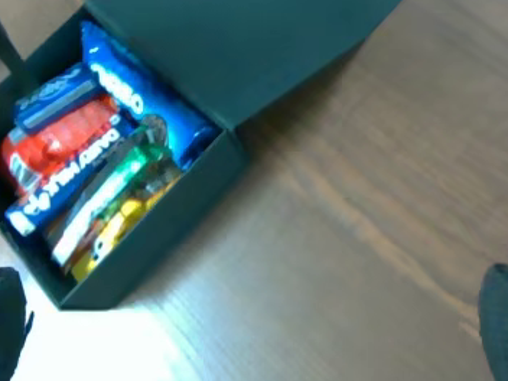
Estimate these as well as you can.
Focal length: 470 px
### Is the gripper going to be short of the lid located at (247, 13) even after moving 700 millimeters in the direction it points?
no

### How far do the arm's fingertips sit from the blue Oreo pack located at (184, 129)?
Distance is 275 millimeters.

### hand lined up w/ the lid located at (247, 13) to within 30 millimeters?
yes

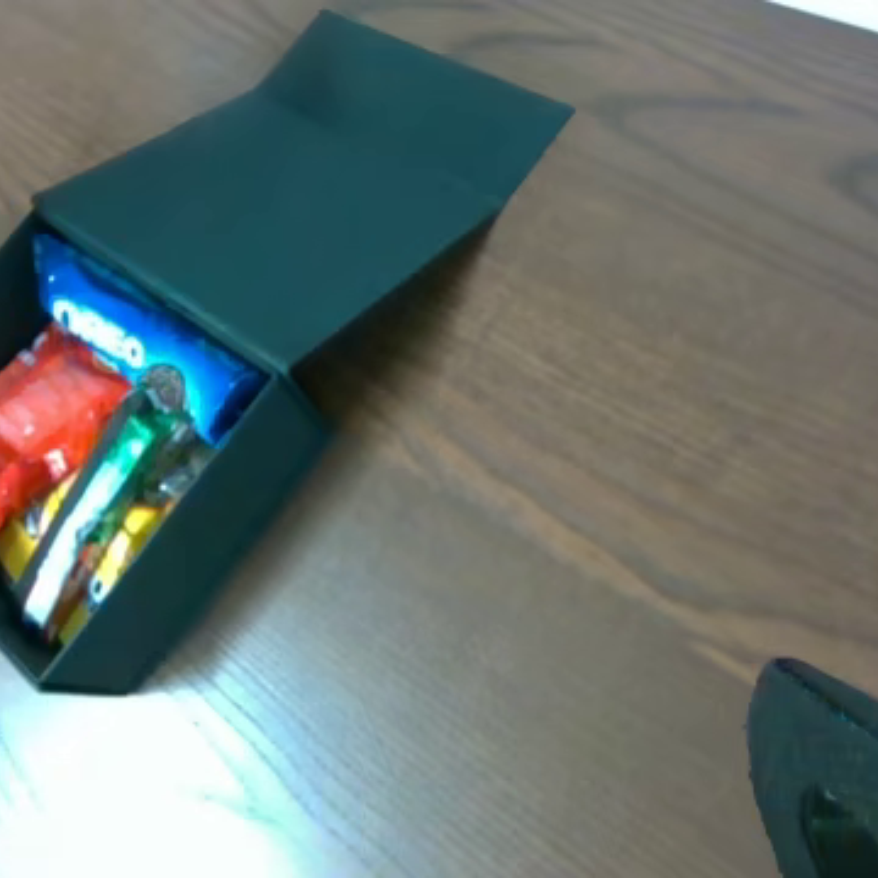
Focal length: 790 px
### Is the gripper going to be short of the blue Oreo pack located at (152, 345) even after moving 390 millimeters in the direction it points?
no

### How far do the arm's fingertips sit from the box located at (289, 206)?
Distance is 393 millimeters.

